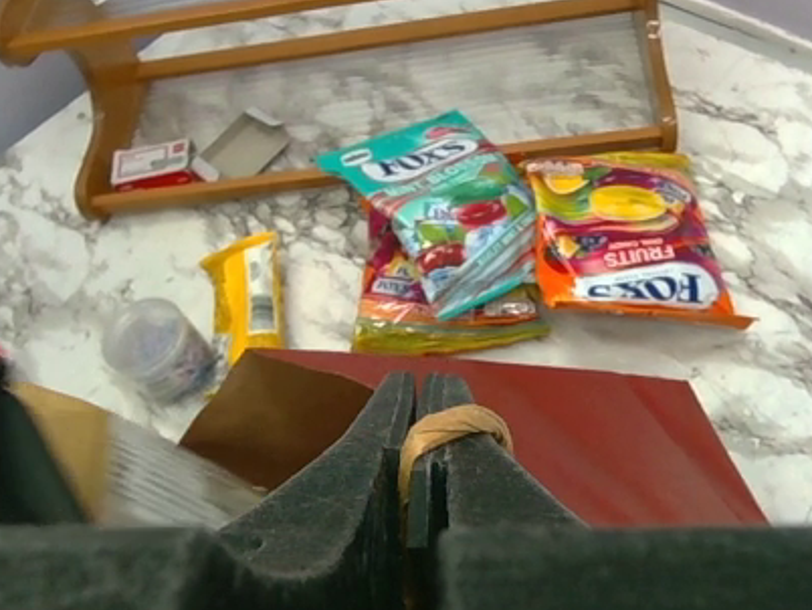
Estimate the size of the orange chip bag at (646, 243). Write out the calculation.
True size ≈ 11.9 cm
Edges: (537, 252), (708, 238)
Size in pixels = √((708 − 537)² + (252 − 238)²) = 172 px
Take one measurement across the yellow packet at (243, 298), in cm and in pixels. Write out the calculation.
True size ≈ 5.1 cm
Edges: (215, 305), (281, 291)
Size in pixels = √((281 − 215)² + (305 − 291)²) = 67 px
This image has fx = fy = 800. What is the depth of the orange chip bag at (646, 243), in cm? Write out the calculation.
Distance = focal length × true size / size in pixels = 800 × 11.9 / 172 = 55.3 cm
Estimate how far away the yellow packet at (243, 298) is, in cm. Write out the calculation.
Distance = focal length × true size / size in pixels = 800 × 5.1 / 67 = 60.9 cm
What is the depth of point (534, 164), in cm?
56.6
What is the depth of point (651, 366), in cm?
52.1
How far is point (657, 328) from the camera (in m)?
0.54
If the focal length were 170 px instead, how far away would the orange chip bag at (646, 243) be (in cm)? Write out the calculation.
Distance = focal length × true size / size in pixels = 170 × 11.9 / 172 = 11.8 cm
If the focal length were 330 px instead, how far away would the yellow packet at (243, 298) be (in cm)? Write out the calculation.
Distance = focal length × true size / size in pixels = 330 × 5.1 / 67 = 25.1 cm
